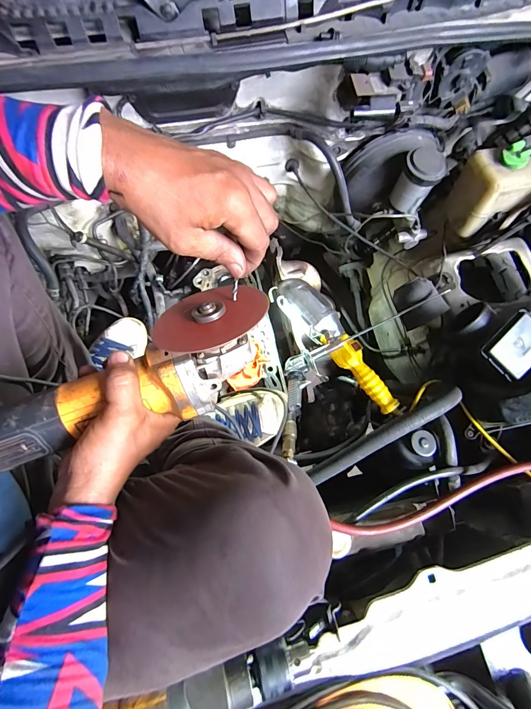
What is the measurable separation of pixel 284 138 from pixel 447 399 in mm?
574

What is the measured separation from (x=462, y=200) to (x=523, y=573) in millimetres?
565

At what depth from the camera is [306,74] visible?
0.53 meters

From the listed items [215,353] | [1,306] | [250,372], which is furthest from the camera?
[250,372]

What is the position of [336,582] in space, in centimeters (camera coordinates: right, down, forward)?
(12.4, 39.6, 58.1)

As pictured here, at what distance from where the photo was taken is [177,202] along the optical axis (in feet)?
0.76

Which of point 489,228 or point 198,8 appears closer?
point 198,8

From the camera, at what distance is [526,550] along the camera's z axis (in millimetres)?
413

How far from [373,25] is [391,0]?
0.104 ft

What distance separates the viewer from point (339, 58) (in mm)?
454

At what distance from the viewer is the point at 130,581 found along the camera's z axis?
23.5cm

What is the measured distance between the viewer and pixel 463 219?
590 mm

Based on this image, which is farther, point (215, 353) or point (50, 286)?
point (50, 286)

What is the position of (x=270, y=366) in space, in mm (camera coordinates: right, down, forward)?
(12, 25, 719)

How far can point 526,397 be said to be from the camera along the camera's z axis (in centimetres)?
41.9

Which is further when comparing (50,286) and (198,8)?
(50,286)

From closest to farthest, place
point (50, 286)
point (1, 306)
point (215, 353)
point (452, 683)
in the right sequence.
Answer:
1. point (215, 353)
2. point (1, 306)
3. point (452, 683)
4. point (50, 286)

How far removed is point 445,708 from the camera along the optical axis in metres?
0.57

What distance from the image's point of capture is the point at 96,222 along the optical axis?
722 millimetres

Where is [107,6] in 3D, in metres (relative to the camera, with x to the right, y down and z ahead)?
(-0.186, -0.411, 0.402)

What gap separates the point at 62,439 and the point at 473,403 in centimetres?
53.4

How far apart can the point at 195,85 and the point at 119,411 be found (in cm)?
48.9

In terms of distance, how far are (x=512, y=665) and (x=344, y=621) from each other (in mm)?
559
